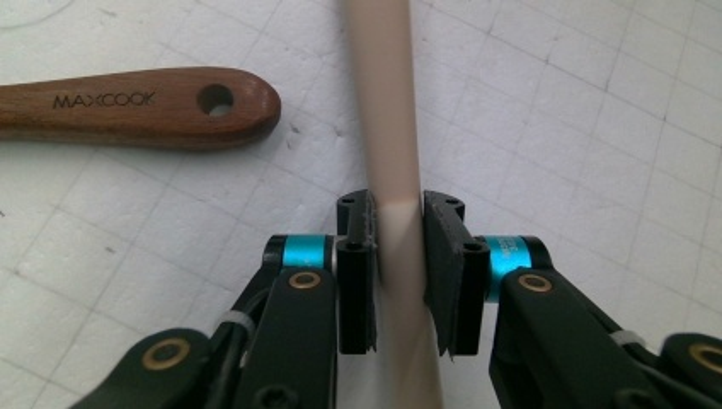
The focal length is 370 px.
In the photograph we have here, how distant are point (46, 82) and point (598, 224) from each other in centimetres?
17.2

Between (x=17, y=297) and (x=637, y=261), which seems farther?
(x=637, y=261)

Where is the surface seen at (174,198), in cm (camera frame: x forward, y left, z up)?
(11.0, 5.6, 0.2)

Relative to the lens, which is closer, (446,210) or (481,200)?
(446,210)

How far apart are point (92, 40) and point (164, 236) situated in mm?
69

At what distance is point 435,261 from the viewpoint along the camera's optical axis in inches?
3.32

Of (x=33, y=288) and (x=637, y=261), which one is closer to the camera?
(x=33, y=288)

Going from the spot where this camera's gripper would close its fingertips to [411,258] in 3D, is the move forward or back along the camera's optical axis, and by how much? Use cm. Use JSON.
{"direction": "back", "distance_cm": 2.5}

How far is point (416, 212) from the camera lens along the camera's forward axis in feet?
0.292

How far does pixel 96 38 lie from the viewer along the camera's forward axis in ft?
0.385

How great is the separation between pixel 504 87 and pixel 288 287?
0.348 feet

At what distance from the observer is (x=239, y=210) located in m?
0.111

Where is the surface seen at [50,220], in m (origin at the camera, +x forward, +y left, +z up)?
(0.105, 0.089, -0.005)

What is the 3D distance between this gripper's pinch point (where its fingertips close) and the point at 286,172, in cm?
3.7

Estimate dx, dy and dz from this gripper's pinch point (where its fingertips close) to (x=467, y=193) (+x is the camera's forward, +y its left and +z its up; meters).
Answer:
(0.007, -0.025, 0.011)

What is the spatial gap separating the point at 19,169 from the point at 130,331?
58mm

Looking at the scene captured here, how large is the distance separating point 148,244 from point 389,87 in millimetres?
81

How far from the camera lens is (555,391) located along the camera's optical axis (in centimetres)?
5.0

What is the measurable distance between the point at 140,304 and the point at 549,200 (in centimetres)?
13.0

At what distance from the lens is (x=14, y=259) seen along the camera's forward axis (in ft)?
0.335

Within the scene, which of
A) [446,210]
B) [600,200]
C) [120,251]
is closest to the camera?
[446,210]

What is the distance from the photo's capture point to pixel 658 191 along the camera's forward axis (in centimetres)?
12.9

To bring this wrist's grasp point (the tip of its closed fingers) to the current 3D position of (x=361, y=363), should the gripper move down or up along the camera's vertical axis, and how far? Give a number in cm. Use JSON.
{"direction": "down", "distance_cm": 3.3}

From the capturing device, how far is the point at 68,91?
99mm

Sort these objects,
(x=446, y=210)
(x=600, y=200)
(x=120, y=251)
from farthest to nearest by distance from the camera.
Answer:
(x=600, y=200)
(x=120, y=251)
(x=446, y=210)

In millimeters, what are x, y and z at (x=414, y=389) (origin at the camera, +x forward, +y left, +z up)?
(90, -13, -45)

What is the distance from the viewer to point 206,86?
104 mm
